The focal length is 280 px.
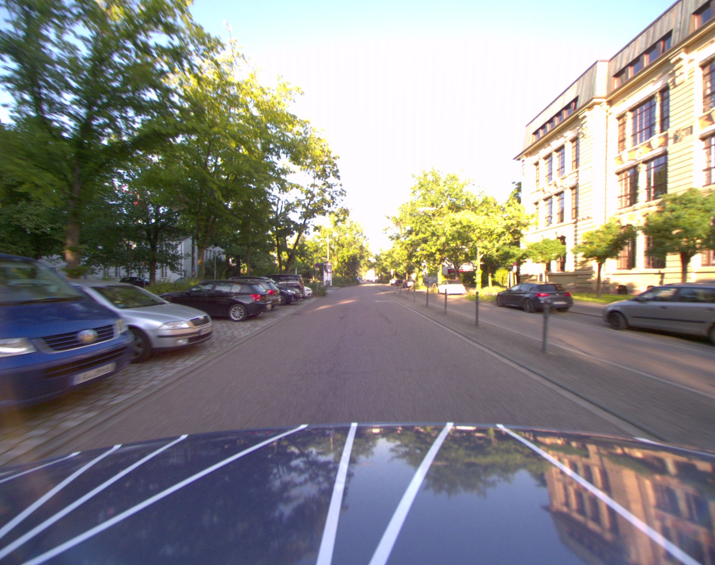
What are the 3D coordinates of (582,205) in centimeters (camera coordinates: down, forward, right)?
(-683, 2543, 2000)

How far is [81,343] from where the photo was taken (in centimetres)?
335

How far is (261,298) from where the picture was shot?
32.9 feet

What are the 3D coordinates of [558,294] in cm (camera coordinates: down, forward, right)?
(53, 1270, 894)

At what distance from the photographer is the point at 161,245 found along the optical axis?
21.4m

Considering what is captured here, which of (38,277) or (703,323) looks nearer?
(38,277)

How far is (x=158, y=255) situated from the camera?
19.8 metres

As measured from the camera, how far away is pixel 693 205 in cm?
1296

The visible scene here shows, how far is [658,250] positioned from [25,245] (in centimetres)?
4312

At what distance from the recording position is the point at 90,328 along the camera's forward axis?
364cm

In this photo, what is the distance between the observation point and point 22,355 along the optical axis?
279 cm

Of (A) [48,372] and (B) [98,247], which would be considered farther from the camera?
(B) [98,247]

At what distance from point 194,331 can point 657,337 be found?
12.2 meters

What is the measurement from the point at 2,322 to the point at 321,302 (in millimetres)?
16596

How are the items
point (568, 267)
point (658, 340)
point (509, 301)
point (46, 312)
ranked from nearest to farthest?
point (46, 312)
point (658, 340)
point (509, 301)
point (568, 267)

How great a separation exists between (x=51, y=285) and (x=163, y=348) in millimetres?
1786

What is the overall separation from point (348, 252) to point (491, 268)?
29561mm

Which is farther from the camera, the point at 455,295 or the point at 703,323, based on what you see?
the point at 455,295

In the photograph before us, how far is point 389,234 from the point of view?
103 feet

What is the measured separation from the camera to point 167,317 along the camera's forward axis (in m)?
5.67

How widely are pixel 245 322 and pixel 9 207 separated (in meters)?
35.8

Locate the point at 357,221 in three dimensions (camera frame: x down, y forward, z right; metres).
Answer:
(-12.50, 58.02, -0.06)

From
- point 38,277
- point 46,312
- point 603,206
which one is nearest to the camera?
point 46,312
